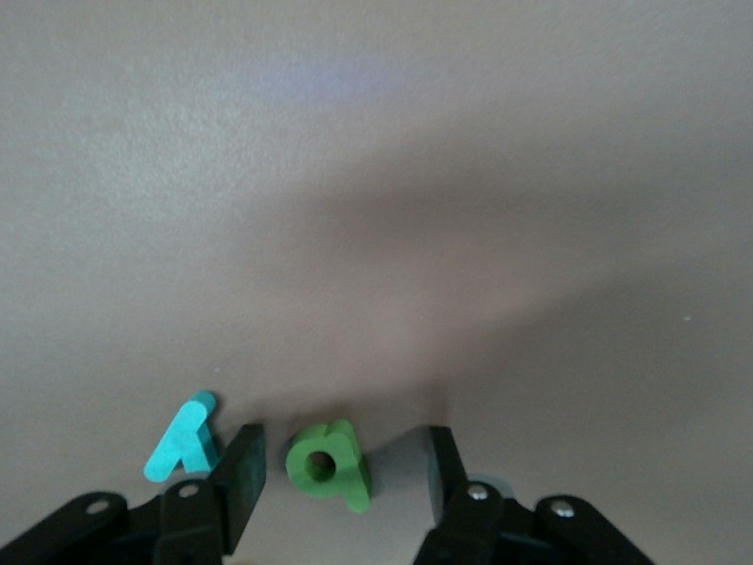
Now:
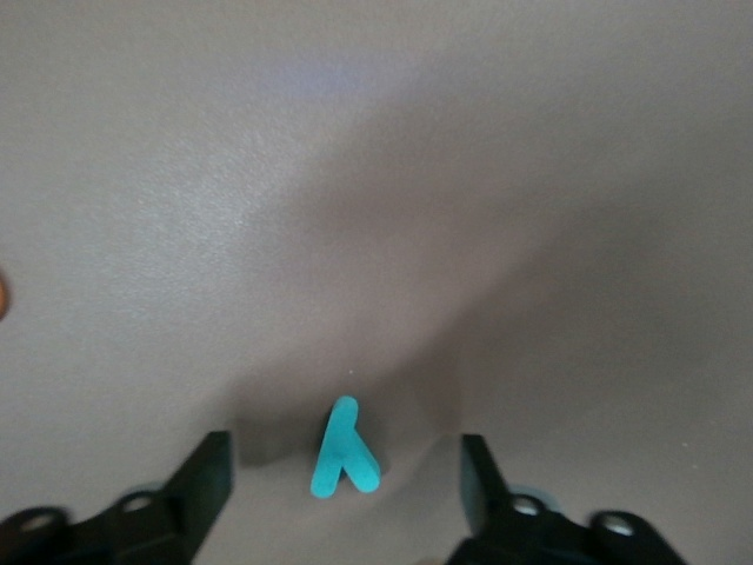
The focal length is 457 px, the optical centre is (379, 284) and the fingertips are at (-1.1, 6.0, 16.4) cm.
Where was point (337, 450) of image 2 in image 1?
[180, 441]
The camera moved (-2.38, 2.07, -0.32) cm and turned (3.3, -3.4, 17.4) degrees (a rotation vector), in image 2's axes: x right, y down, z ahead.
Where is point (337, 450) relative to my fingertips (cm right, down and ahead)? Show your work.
Match in image 1: (180, 441)
Lens distortion: small
Without the rotation = (180, 441) rotated by (-3.3, 3.4, -17.4) degrees = (266, 516)
Disparity in x = 266 − 337 = -71 px
Pixels from centre = 266 − 379 = -113 px
Depth = (focal length × move right − pixels from centre × move ahead) / disparity = (457 × (-2.38) − (-113) × (-0.32)) / (-71) = (-1087.66 − 36.16) / (-71) = -1123.82 / (-71) = 15.8 cm
Right of the camera = (x − centre x) × depth / focal length = (337 − 379) × 15.8 / 457 = -1.5 cm
Down from the camera = (y − centre y) × depth / focal length = (450 − 284) × 15.8 / 457 = 5.7 cm
From the fingertips = (right, down, depth) − fingertips = (-1.5, 5.7, 15.8) − (-1.1, 6.0, 16.4) = (-0.4, -0.3, -0.6) cm
Is that point where the fingertips would close? yes
